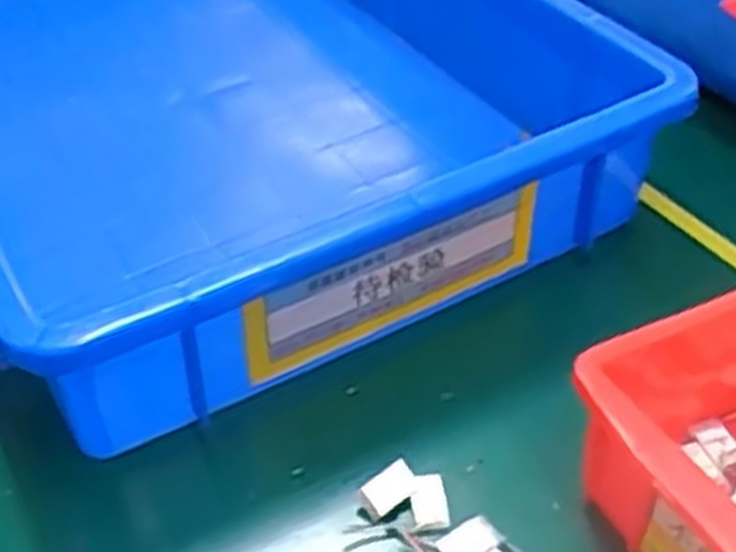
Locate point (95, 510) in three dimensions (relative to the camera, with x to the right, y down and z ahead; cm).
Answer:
(-9.4, 8.1, 35.9)

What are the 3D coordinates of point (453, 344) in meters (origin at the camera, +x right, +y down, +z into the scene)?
(0.034, 0.027, 0.421)

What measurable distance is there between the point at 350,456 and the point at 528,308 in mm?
110

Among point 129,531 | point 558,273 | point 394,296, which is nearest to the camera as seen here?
point 129,531

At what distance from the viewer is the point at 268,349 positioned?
1.235 ft

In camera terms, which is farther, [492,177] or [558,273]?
[558,273]

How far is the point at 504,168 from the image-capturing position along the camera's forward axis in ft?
1.212

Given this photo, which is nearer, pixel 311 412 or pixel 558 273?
pixel 311 412

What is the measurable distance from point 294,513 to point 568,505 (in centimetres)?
9.3

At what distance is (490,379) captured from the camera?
0.409 metres

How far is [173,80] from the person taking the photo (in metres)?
0.528

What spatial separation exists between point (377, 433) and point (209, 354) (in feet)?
0.230

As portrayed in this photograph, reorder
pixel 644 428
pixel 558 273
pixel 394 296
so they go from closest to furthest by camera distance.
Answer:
pixel 644 428
pixel 394 296
pixel 558 273

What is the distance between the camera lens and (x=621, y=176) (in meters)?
0.424

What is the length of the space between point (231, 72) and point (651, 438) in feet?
1.021

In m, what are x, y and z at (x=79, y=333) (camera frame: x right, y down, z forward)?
(-0.089, 0.018, 0.316)

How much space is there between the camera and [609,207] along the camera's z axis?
436mm

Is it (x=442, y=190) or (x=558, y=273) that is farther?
(x=558, y=273)

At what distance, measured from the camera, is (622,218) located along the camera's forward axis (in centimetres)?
45.3

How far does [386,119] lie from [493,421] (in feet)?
0.646

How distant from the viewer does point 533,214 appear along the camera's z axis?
1.342 feet

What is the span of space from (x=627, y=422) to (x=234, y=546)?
136mm

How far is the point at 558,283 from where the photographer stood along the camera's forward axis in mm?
447
